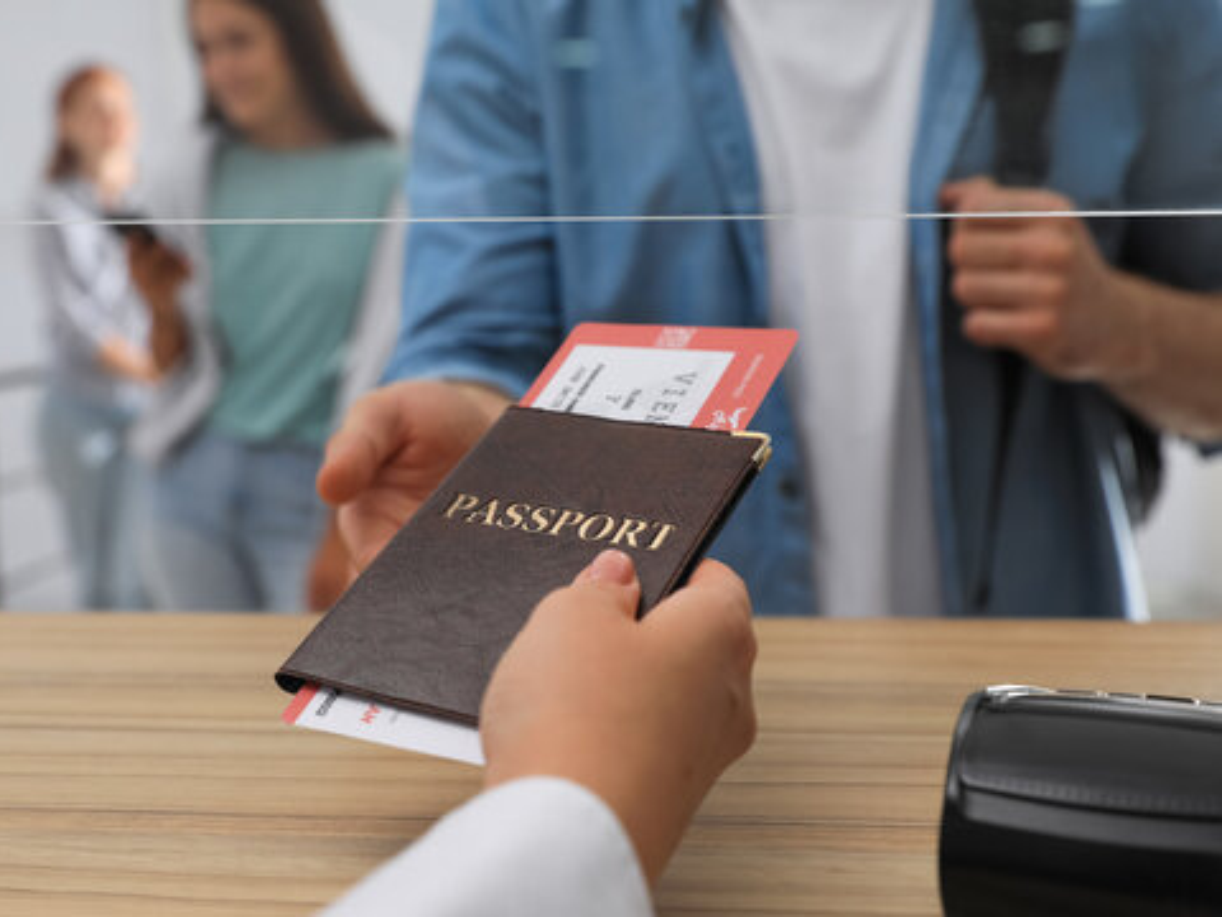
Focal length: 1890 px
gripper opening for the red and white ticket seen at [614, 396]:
3in
